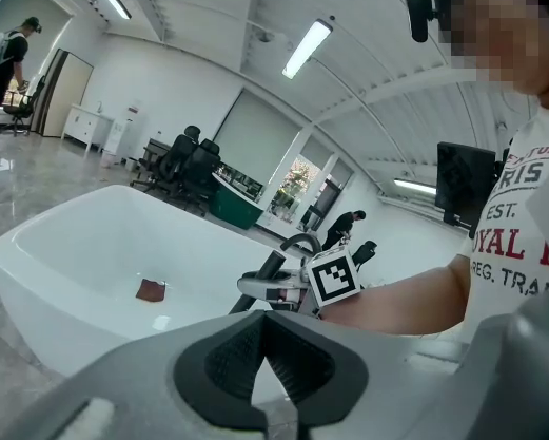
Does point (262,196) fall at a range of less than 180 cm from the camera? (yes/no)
No
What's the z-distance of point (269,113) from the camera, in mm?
Roughly 3166 mm
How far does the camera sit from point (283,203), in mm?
Roughly 3881 mm
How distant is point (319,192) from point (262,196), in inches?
Roughly 58.8 in
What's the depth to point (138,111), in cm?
Roughly 216.6 cm
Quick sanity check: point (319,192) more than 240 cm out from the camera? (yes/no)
Yes
